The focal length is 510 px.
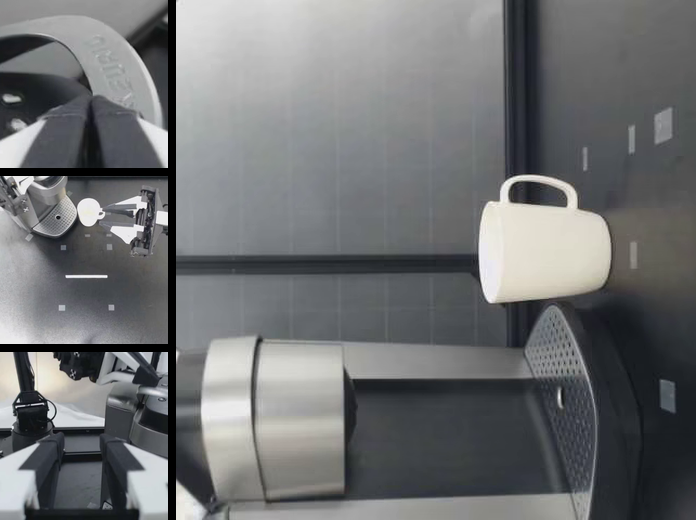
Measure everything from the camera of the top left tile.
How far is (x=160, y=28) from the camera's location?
0.727 m

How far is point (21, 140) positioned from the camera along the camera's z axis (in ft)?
0.286

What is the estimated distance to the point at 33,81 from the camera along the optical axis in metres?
0.217

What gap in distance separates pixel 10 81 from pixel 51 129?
0.122 metres

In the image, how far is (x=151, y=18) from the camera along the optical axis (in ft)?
2.419

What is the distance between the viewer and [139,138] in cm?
8.8

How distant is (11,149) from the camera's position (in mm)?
82

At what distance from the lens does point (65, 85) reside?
0.722ft

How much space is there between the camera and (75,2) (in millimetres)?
557

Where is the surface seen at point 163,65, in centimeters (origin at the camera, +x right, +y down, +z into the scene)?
(10.8, -2.4, 69.0)

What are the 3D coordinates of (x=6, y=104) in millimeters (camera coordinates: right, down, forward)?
(-30, 8, 202)

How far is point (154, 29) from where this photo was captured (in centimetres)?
72.7

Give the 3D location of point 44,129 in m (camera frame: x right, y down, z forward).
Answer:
(-0.007, 0.008, 0.094)

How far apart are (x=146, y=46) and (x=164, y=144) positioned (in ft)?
2.119
